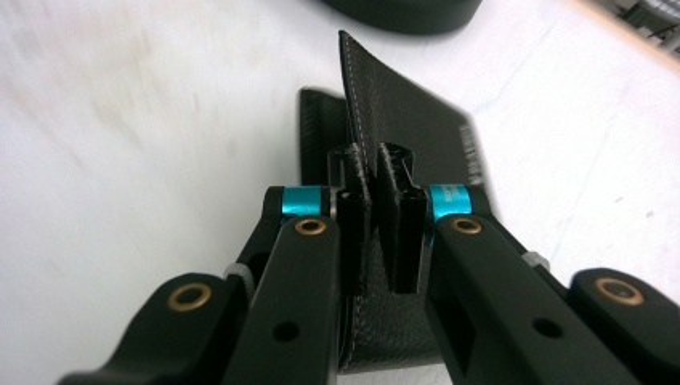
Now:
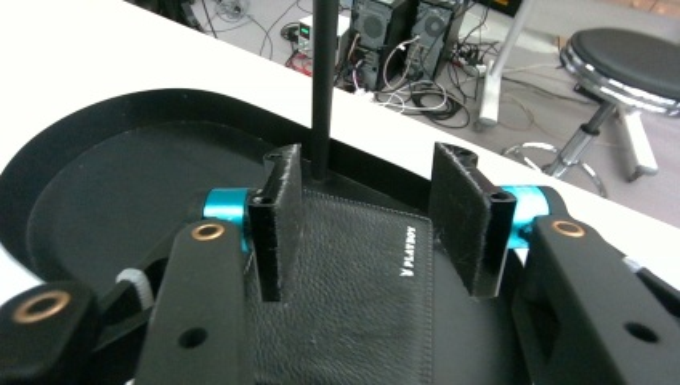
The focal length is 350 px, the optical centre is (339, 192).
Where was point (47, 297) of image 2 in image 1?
on the gripper
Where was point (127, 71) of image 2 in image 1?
out of view
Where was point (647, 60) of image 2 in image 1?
out of view
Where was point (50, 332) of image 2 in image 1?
on the gripper
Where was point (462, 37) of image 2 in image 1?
out of view
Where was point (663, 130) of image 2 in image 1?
out of view
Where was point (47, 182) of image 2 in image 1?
out of view
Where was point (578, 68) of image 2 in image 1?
out of view
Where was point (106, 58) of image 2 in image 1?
out of view
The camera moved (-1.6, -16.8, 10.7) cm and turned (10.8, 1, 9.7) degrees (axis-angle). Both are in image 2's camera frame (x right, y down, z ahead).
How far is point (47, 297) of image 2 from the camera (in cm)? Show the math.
Same point in image 1: it moves with the camera, so can't triangulate
Depth ≈ 5.7 cm
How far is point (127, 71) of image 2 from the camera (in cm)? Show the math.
Same point in image 1: out of view, so can't triangulate
Depth ≈ 30.5 cm
